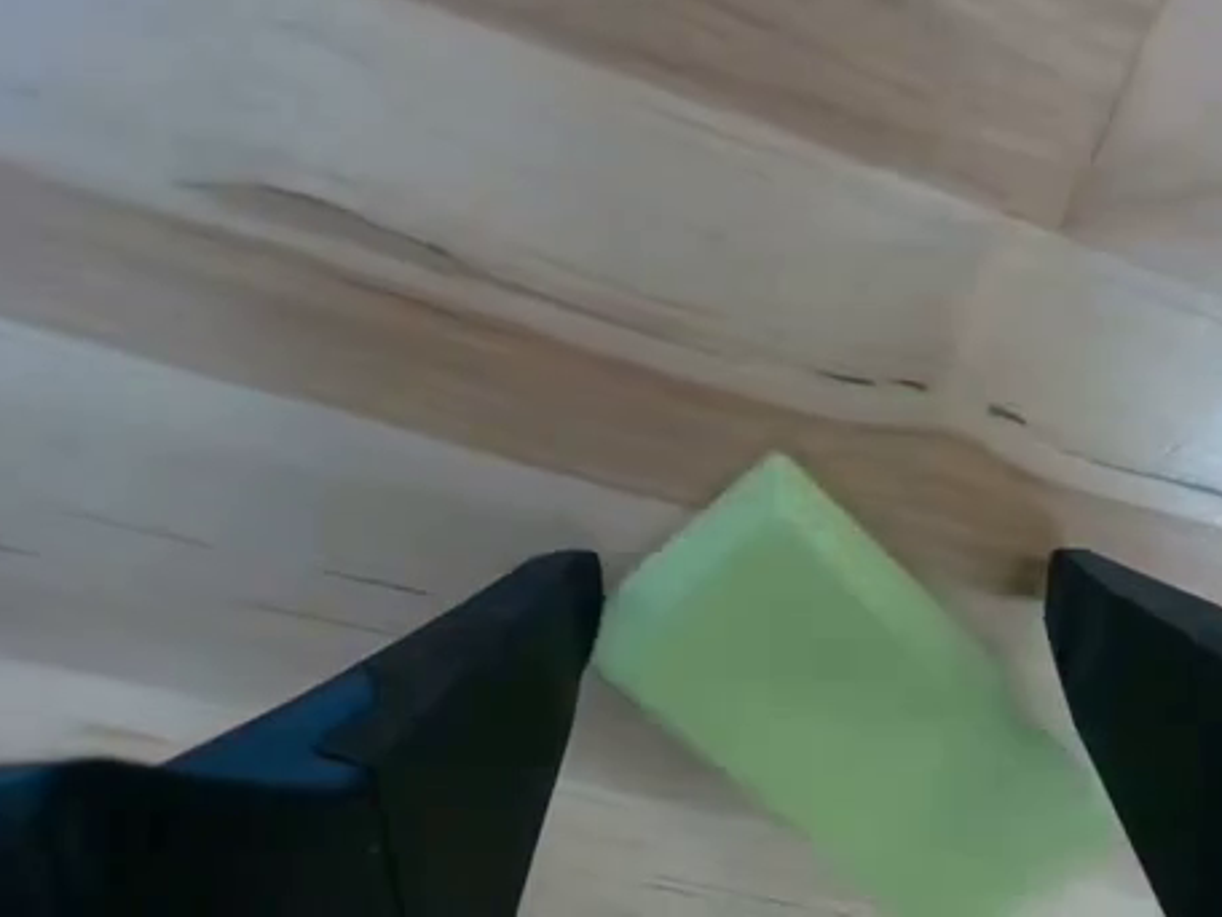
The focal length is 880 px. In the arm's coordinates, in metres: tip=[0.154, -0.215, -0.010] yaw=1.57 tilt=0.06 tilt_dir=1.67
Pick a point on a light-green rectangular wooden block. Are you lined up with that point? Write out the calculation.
Light-green rectangular wooden block: at (858, 682)
Where the gripper would land: (827, 586)
Gap right in the picture: about 0.004 m
Gap up in the picture: about -0.012 m
Picture right, in the arm's axes = (cos(yaw), sin(yaw)) = (cos(1.57), sin(1.57)) = (0.001, 1.000)
Picture up, in the arm's axes = (-sin(yaw), cos(yaw)) = (-1.000, 0.001)
Move = gap right * picture right + gap up * picture up = 0.004 * (0.001, 1.000) + (-0.012) * (-1.000, 0.001) = (0.012, 0.004) m
Goal = tip + move = (0.154, -0.215) + (0.012, 0.004) = (0.166, -0.211) m
Distance to move = sqrt(0.012^2 + 0.004^2) = 0.013 m
Lined up (within 0.02 m)? 0.013 < 0.02, so yes
